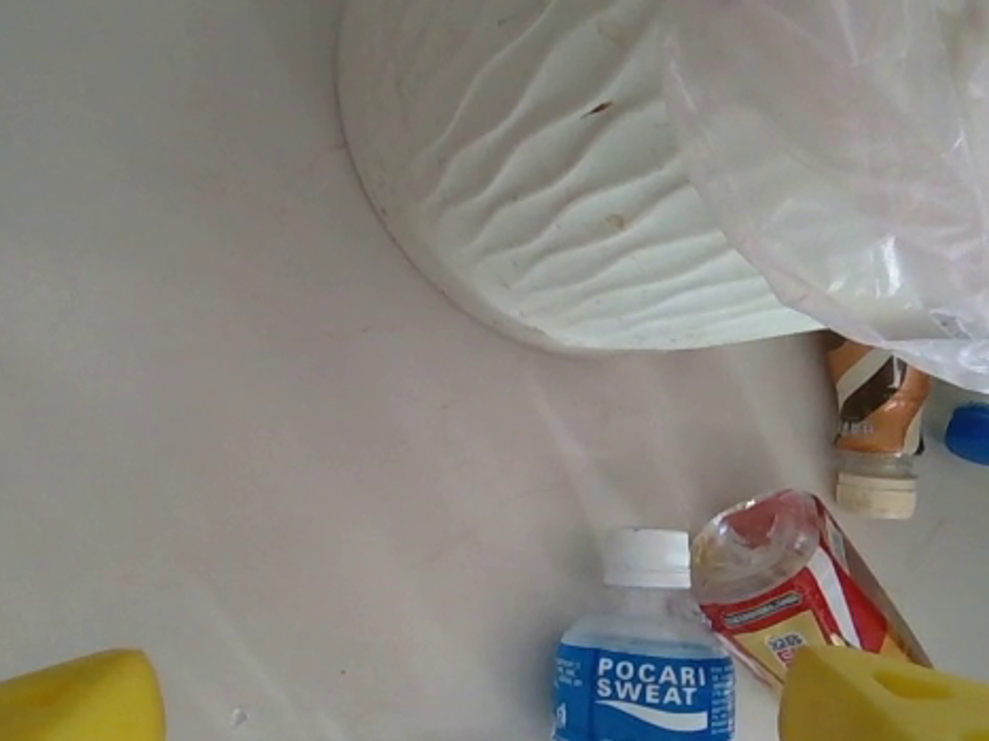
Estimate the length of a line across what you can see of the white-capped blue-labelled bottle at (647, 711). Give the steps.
True size: about 6.0 cm
Edge pixels: (556, 708), (734, 714)
Size in the image = sqrt((734 - 556)^2 + (714 - 708)^2) = 178 px
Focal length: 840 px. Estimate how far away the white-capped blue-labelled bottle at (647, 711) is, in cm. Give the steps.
Distance = focal length * true size / size in the image = 840 * 6.0 / 178 = 28.3 cm
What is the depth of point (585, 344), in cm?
31.0
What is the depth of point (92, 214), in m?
0.28
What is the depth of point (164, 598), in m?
0.28
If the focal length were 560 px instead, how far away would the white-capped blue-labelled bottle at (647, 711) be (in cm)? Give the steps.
Distance = focal length * true size / size in the image = 560 * 6.0 / 178 = 18.9 cm
